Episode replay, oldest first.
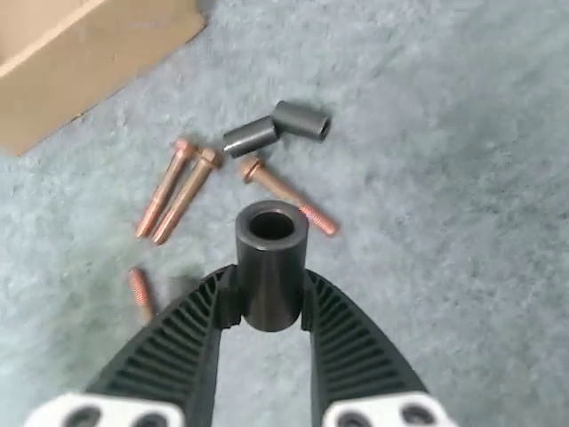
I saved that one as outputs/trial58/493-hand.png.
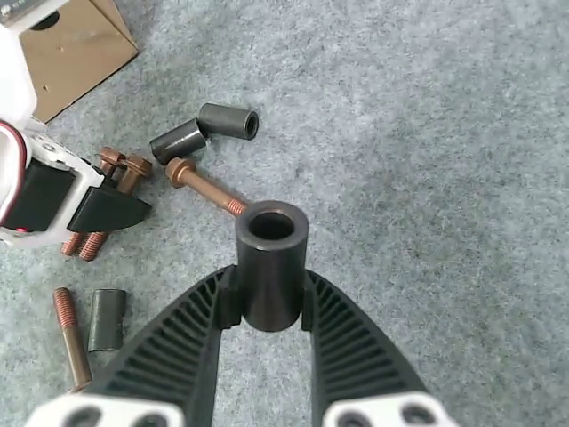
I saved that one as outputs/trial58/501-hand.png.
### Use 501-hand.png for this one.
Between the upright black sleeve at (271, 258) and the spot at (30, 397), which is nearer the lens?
That's the upright black sleeve at (271, 258).

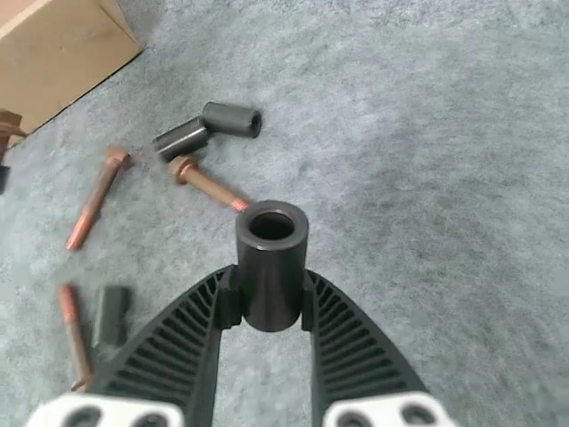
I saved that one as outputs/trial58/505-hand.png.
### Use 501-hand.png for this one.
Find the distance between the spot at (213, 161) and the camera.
Looks like 25.7 cm.

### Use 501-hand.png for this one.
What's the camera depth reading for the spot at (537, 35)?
Around 22.4 cm.

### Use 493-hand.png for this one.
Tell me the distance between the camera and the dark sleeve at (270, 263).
10.6 cm from the camera.

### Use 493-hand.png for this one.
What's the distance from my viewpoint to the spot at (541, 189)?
Roughly 22.6 cm.

